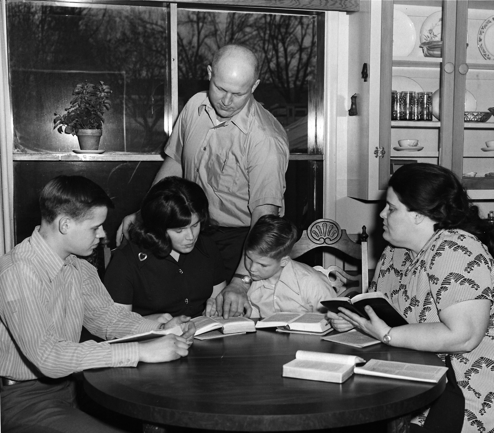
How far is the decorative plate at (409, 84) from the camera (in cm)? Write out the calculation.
Edge pixels: (391, 88), (423, 89)
Physical size ~ 18.5 cm
Size in the image = sqrt((423 - 391)**2 + (89 - 88)**2) = 32 px
Focal length ~ 540 px
Distance from the camera = focal length * physical size / size in the image = 540 * 18.5 / 32 = 312.2 cm
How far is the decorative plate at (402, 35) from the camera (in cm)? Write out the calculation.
Edge pixels: (401, 11), (401, 56)
Physical size ~ 26.0 cm
Size in the image = 56 - 11 = 45 px
Distance from the camera = focal length * physical size / size in the image = 540 * 26.0 / 45 = 312.0 cm
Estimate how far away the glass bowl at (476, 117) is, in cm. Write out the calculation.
Edge pixels: (464, 116), (491, 116)
Physical size ~ 16.3 cm
Size in the image = 491 - 464 = 27 px
Distance from the camera = focal length * physical size / size in the image = 540 * 16.3 / 27 = 326.0 cm
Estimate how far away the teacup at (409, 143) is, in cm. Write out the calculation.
Edge pixels: (398, 142), (418, 142)
Physical size ~ 11.5 cm
Size in the image = 418 - 398 = 20 px
Distance from the camera = focal length * physical size / size in the image = 540 * 11.5 / 20 = 310.5 cm
